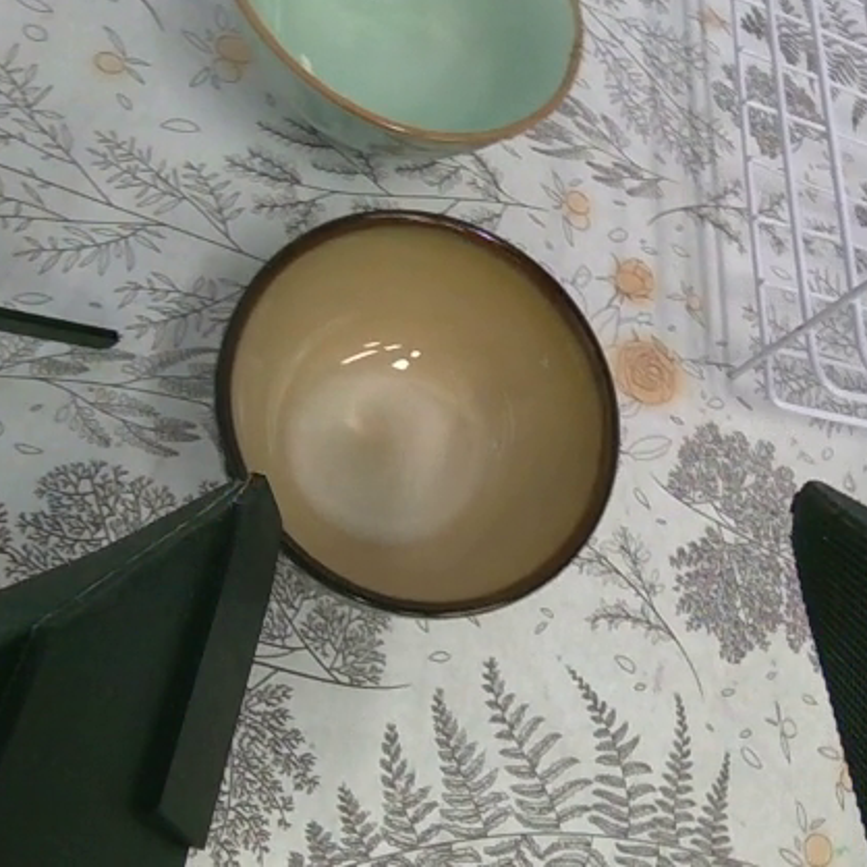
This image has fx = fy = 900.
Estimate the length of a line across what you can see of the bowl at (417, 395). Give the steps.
True size ≈ 11.1 cm
Edges: (297, 239), (542, 583)
Apparent size = sqrt((542 - 297)^2 + (583 - 239)^2) = 422 px
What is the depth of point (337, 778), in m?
0.250
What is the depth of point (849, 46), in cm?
49.1
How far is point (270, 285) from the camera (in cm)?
22.7
